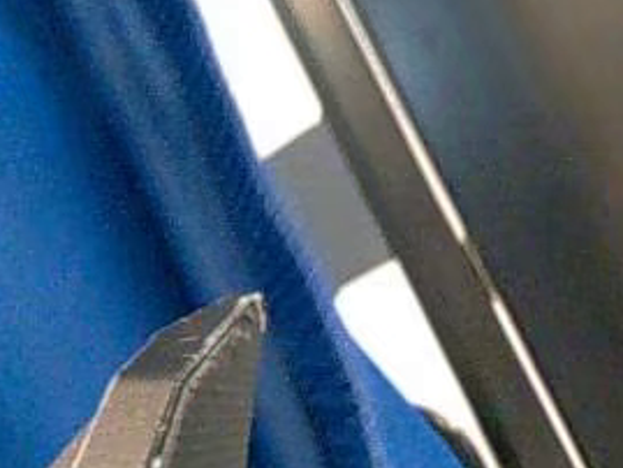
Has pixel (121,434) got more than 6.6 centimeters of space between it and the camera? Yep
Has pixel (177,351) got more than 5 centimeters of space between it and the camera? Yep
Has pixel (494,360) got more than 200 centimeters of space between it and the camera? Nope
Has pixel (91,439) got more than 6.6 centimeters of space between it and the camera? Yep
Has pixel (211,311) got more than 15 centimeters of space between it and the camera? Nope
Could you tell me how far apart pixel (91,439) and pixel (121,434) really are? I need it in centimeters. 0.3
